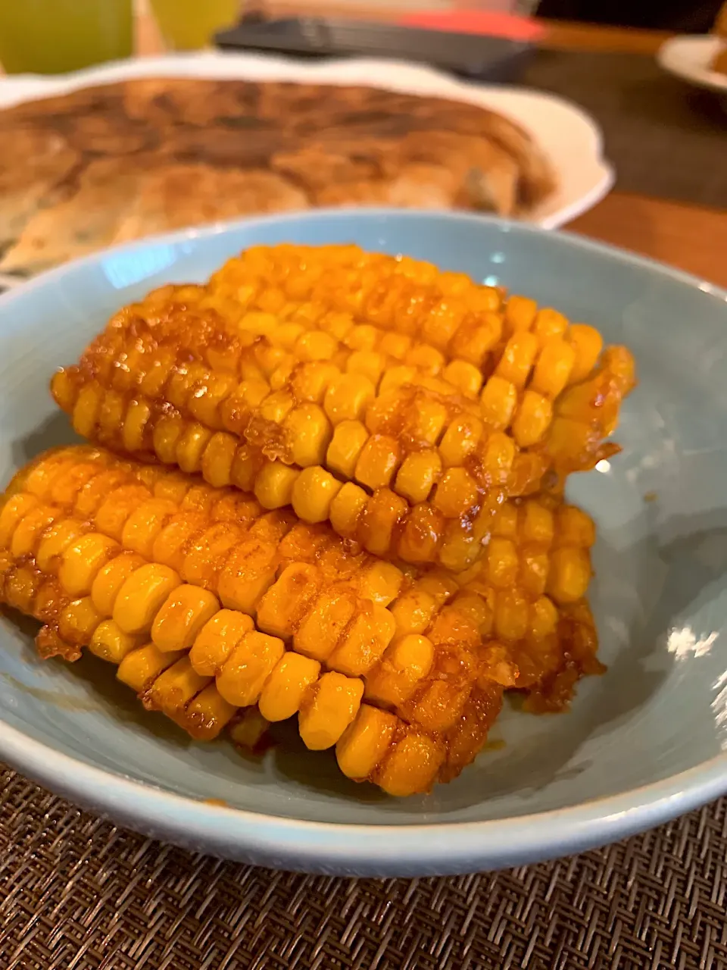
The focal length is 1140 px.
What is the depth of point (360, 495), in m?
0.181
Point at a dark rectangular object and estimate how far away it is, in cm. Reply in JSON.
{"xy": [381, 45], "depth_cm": 50.0}
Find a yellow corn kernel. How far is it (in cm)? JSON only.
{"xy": [329, 710], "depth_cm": 16.4}
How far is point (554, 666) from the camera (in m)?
0.188
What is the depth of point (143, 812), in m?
0.144
